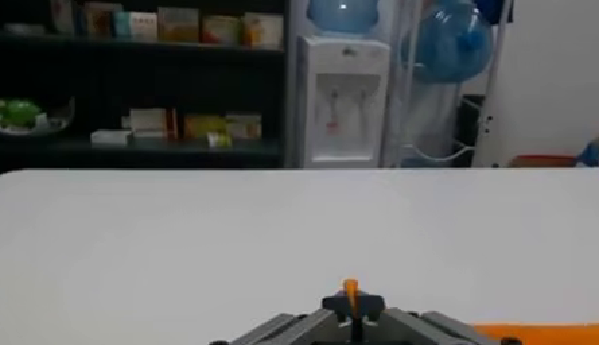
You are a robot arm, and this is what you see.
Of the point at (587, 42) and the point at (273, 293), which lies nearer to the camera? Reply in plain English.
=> For the point at (587, 42) versus the point at (273, 293), closer to the camera is the point at (273, 293).
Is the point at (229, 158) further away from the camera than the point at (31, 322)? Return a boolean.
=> true
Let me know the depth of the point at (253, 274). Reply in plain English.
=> Measured from the camera, the point at (253, 274) is 0.41 metres away.
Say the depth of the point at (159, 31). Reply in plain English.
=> The estimated depth of the point at (159, 31) from the camera is 1.74 metres.
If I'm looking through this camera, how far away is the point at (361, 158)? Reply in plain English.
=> The image puts the point at (361, 158) at a depth of 1.72 metres.
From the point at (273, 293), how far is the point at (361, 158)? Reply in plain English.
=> The point at (273, 293) and the point at (361, 158) are 1.37 metres apart.
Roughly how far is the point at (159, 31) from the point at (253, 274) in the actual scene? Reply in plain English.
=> distance from the point at (159, 31) to the point at (253, 274) is roughly 1.55 metres
